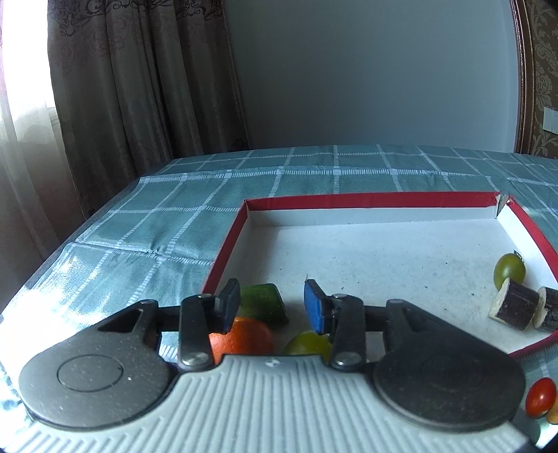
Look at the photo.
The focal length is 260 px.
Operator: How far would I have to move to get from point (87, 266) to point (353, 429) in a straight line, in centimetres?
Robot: 34.8 cm
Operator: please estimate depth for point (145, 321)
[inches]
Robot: 3.1 in
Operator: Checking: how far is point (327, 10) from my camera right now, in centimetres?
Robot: 78.6 cm
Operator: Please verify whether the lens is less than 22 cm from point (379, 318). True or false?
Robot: true
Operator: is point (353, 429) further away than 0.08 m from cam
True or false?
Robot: false
